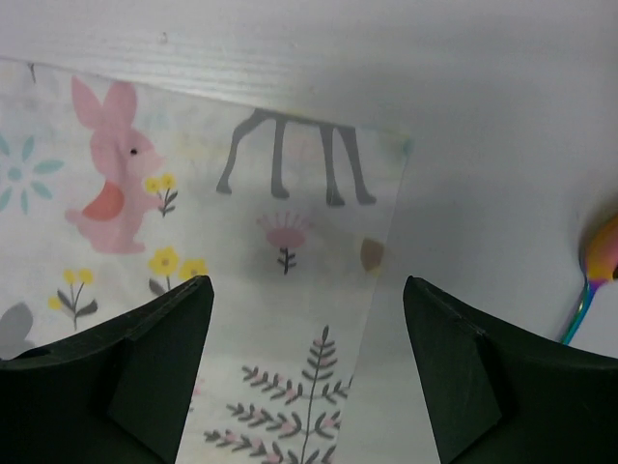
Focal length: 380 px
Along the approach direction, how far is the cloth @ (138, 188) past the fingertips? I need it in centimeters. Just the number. 4
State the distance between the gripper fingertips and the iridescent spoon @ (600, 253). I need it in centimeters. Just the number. 13
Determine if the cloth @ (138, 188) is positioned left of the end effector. Yep
